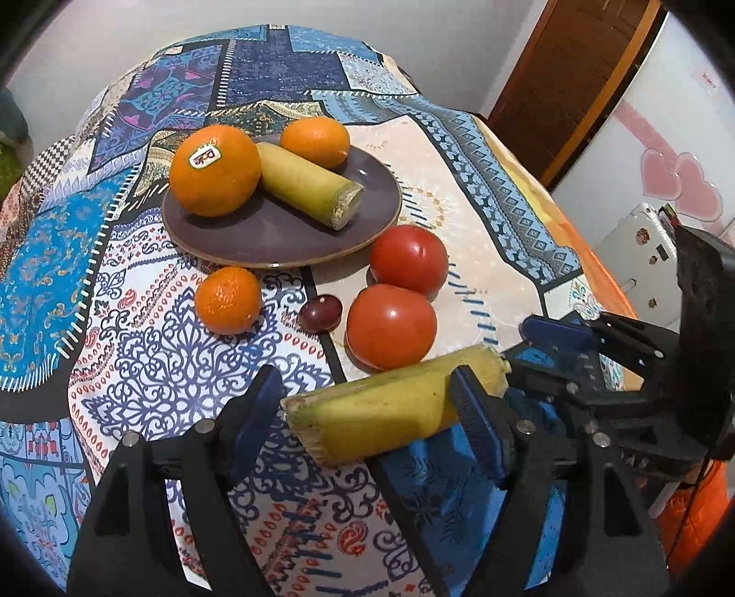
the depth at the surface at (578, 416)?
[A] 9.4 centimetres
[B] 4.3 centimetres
A
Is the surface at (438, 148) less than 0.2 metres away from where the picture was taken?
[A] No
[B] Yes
A
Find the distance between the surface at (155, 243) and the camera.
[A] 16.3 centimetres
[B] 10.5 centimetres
A
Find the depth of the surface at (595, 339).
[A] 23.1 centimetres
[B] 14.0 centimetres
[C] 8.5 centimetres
B
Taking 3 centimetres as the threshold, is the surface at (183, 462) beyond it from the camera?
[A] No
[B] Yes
B
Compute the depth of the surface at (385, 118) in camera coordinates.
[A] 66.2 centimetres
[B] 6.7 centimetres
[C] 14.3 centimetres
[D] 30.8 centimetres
D
